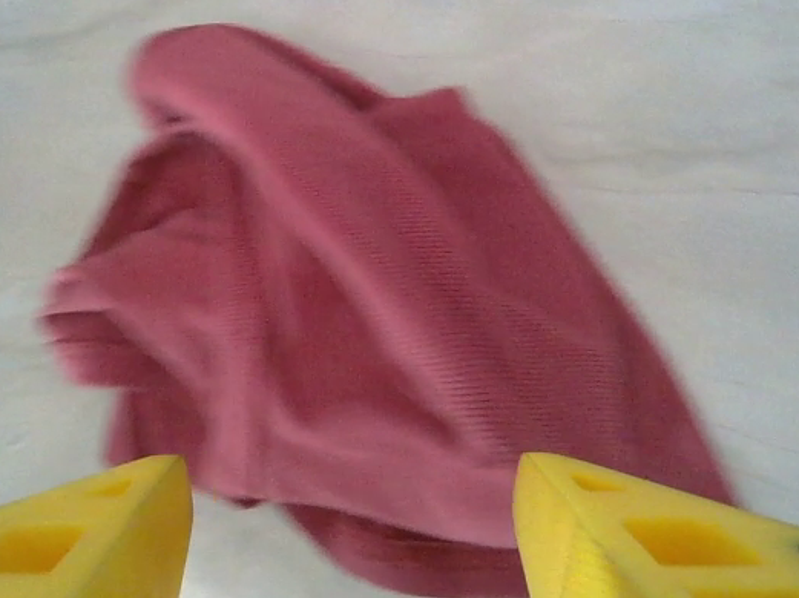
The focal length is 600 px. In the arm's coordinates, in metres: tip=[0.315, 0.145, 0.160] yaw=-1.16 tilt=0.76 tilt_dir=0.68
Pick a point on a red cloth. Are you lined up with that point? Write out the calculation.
Red cloth: at (333, 296)
Where the gripper would land, going straight down: (422, 459)
Offset right in the image ≈ -0.027 m
Offset up in the image ≈ 0.050 m
Image right, in the arm's axes = (cos(yaw), sin(yaw)) = (cos(-1.16), sin(-1.16)) = (0.399, -0.917)
Image up, in the arm's axes = (-sin(yaw), cos(yaw)) = (0.917, 0.399)
Move = offset right × image right + offset up × image up = -0.027 × (0.399, -0.917) + 0.050 × (0.917, 0.399) = (0.035, 0.045) m
New position = tip + move = (0.315, 0.145) + (0.035, 0.045) = (0.350, 0.190) m
Distance to move = √(0.035² + 0.045²) = 0.057 m
Lined up (within 0.02 m)? 0.057 ≥ 0.02, so no
